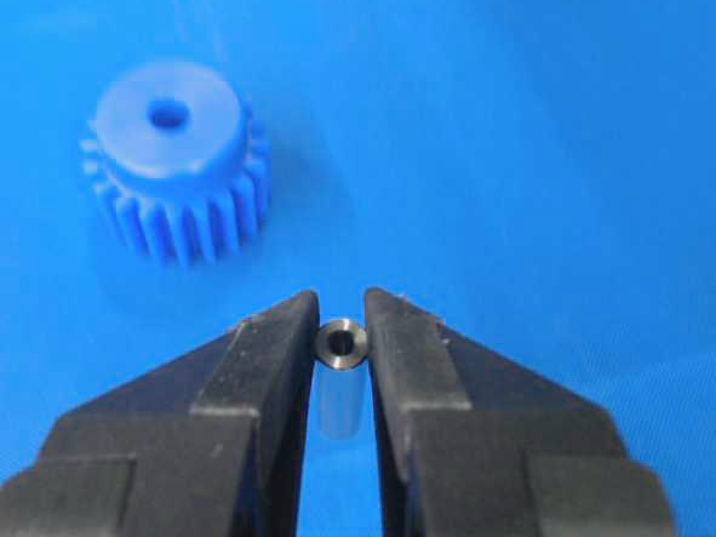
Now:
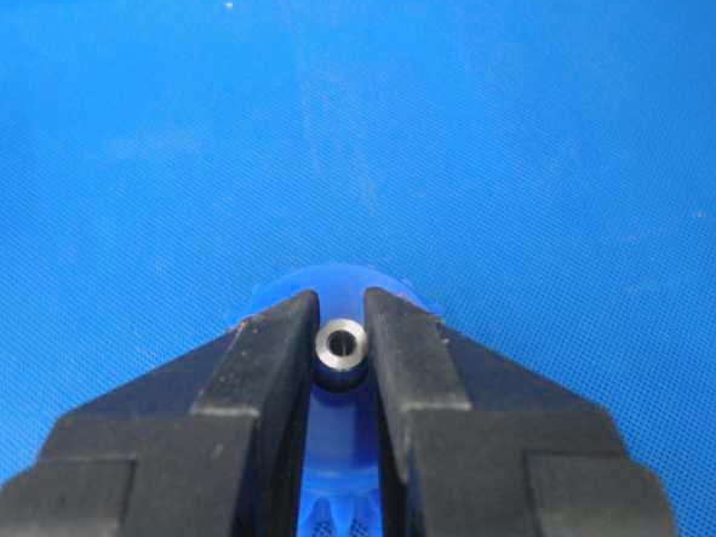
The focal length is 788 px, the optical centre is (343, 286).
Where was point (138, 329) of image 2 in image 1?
[51, 141]
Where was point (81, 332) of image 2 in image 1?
[11, 143]
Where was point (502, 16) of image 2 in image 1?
out of view
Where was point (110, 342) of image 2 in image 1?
[32, 149]
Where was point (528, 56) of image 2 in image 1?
out of view
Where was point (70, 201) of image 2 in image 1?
[4, 66]
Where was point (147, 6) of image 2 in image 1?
out of view
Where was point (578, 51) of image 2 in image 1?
out of view
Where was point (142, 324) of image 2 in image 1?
[54, 138]
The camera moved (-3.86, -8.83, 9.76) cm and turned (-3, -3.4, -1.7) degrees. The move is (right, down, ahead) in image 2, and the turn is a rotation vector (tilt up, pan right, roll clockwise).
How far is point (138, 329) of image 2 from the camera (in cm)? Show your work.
In image 1: (51, 141)
Lens distortion: small
Corrected for the turn = (51, 141) rotated by (3, 3.4, 1.7) degrees = (105, 93)
Disparity in y = 93 - 329 = -236 px
Pixels from centre = 93 - 286 = -193 px
Depth = (focal length × move down - pixels from centre × move ahead) / disparity = (788 × (-8.83) - (-193) × 9.76) / (-236) = (-6958.04 - (-1883.68)) / (-236) = -5074.36 / (-236) = 21.5 cm
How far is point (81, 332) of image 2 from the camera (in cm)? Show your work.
In image 1: (11, 143)
Lens distortion: small
Corrected for the turn = (11, 143) rotated by (3, 3.4, 1.7) degrees = (66, 95)
Disparity in y = 95 - 332 = -237 px
Pixels from centre = 95 - 286 = -191 px
Depth = (focal length × move down - pixels from centre × move ahead) / disparity = (788 × (-8.83) - (-191) × 9.76) / (-237) = (-6958.04 - (-1864.16)) / (-237) = -5093.88 / (-237) = 21.5 cm
